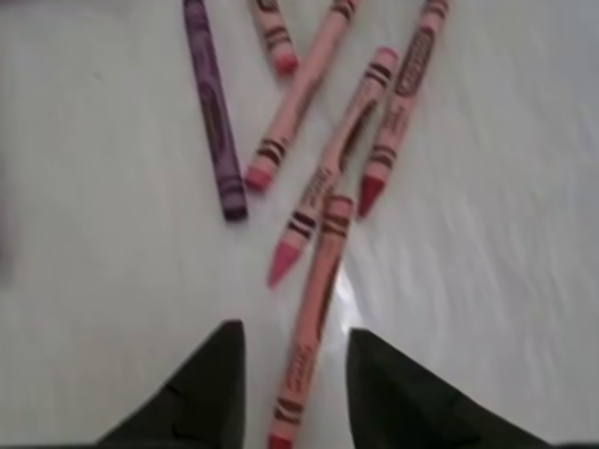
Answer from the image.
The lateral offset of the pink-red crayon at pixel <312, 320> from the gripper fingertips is 0.9 cm to the right.
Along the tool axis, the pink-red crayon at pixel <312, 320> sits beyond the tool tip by 4.8 cm.
